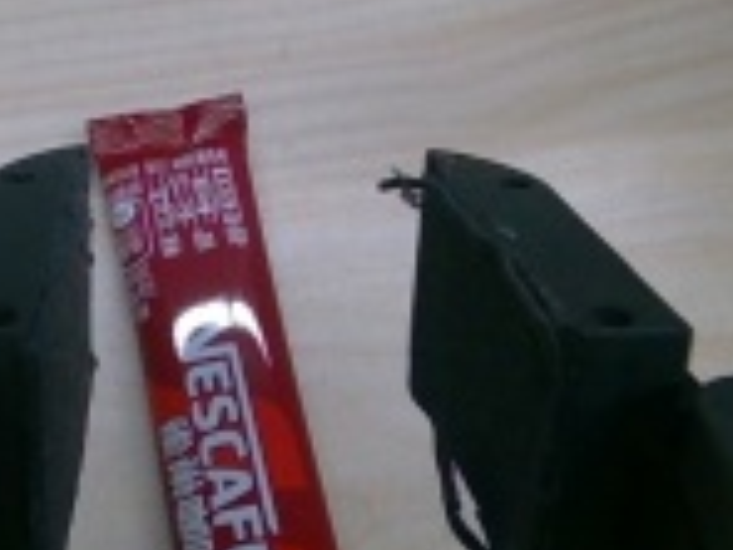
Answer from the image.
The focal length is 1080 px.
Give the range difference of pixel (160, 12) relative to pixel (329, 537). Measure in inches. -> 1.8
Locate the red Nescafe stick and estimate the distance from the camera (inches). -> (225, 463), 5.9 in
